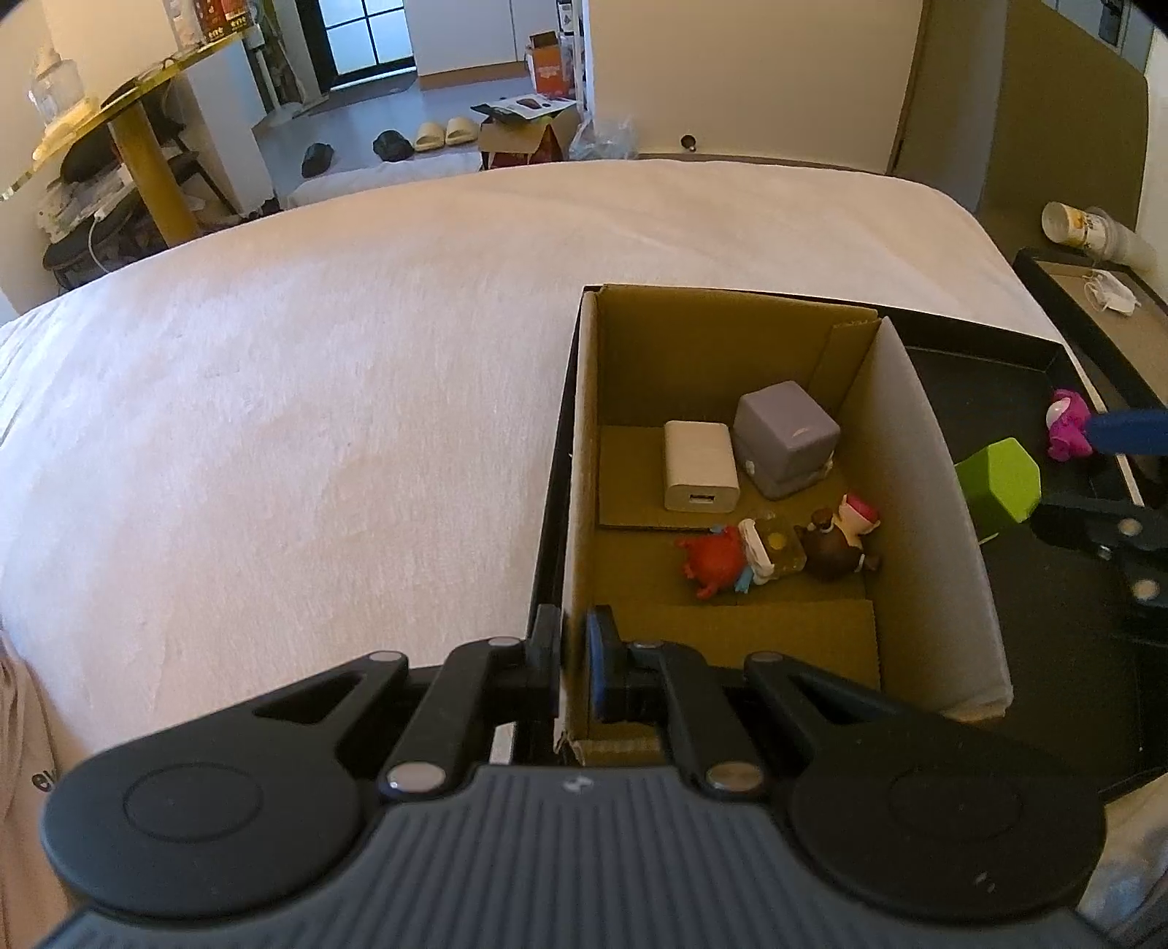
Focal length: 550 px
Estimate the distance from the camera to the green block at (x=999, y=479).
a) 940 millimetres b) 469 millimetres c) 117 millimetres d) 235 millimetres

d

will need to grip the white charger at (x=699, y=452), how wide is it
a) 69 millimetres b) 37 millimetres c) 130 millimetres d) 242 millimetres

b

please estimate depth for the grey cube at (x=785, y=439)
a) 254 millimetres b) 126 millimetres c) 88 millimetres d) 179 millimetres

a

